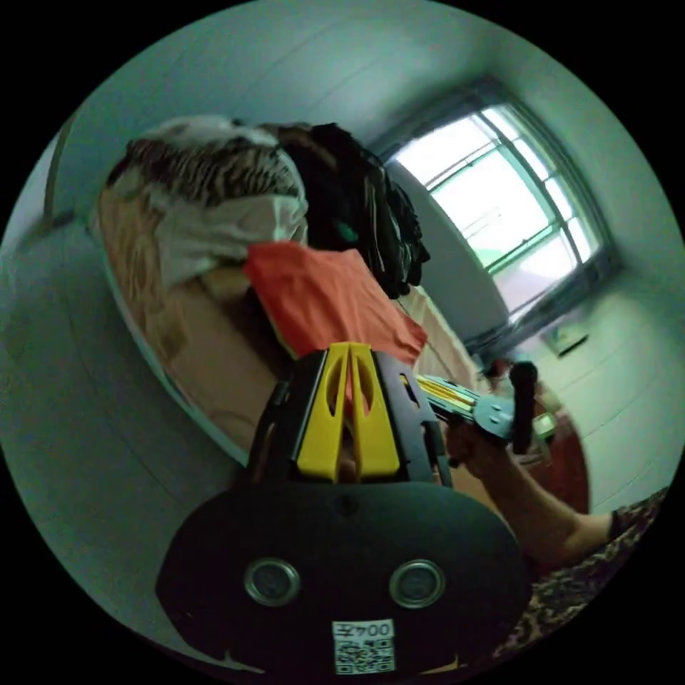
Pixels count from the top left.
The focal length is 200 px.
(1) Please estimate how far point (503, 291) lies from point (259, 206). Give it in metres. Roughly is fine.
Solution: 3.64 metres
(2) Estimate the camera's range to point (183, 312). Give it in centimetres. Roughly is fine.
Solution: 31 centimetres
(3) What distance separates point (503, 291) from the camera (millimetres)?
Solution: 2611 millimetres
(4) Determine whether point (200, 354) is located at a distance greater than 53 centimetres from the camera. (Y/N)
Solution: N
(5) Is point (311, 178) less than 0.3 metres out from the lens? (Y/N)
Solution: N
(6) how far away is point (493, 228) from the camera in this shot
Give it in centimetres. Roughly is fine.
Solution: 232 centimetres
